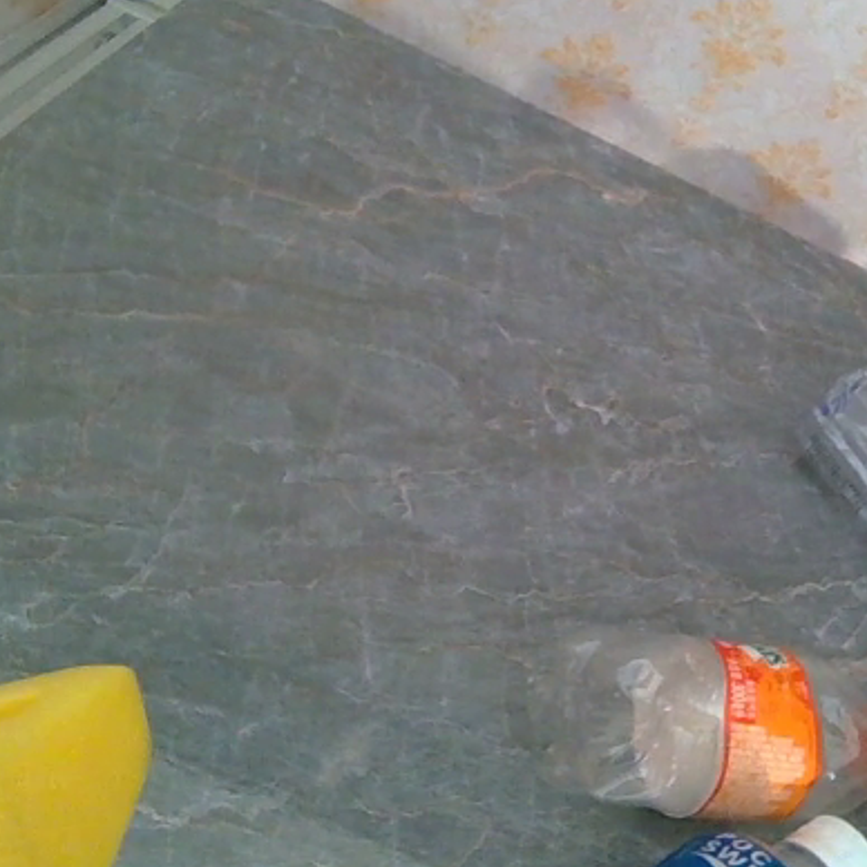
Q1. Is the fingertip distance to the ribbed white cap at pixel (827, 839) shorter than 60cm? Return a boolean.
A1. True

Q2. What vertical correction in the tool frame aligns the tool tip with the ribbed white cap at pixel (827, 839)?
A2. 18.8cm down

